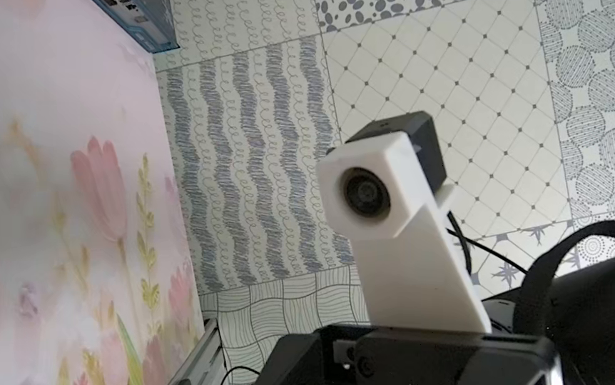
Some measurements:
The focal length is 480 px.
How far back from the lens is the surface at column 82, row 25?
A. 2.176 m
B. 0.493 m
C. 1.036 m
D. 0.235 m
B
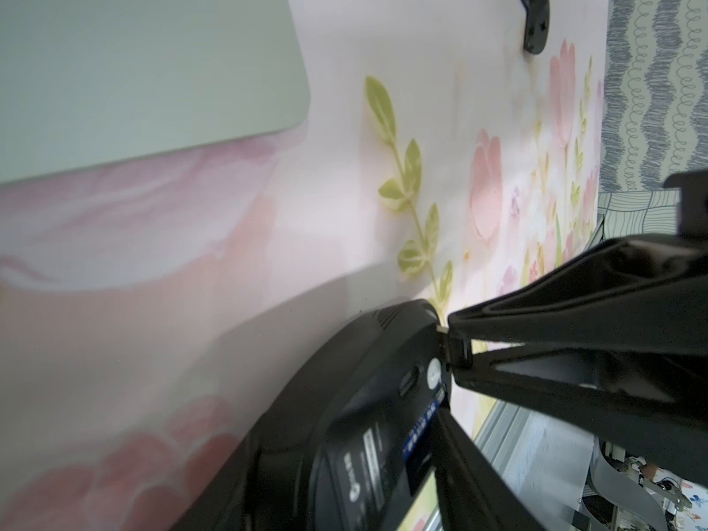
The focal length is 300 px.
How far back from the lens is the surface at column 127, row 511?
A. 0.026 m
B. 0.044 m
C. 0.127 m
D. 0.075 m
D
